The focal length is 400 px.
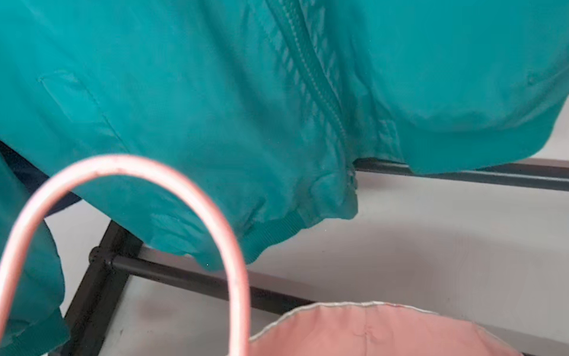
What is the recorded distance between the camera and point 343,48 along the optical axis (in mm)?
241

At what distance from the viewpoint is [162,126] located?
0.625ft

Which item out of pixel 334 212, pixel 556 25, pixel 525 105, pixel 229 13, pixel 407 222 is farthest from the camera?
pixel 407 222

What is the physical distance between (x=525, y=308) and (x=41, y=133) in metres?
0.381

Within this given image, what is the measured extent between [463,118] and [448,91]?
0.021m

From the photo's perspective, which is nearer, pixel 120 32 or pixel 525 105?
pixel 120 32

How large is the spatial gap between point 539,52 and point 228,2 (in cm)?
15.1

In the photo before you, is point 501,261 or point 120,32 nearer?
point 120,32

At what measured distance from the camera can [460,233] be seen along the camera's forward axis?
0.394 m

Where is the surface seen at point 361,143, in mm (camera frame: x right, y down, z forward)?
(52, -21, 296)

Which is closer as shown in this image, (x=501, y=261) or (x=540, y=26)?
(x=540, y=26)

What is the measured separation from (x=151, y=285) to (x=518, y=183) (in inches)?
15.37

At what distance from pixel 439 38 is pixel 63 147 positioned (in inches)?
8.13

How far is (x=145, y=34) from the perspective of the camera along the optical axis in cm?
15.9

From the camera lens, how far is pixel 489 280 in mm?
366

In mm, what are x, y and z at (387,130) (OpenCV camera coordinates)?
(68, -28, 285)

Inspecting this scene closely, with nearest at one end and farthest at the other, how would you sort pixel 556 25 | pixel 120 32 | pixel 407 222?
pixel 120 32, pixel 556 25, pixel 407 222

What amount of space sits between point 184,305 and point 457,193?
0.992 feet

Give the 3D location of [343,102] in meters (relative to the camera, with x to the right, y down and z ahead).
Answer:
(0.035, -0.042, 0.261)

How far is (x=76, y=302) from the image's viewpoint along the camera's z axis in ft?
1.325

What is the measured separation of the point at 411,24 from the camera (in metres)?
0.222

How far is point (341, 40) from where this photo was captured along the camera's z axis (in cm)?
23.7

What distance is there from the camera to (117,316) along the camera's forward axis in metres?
0.430
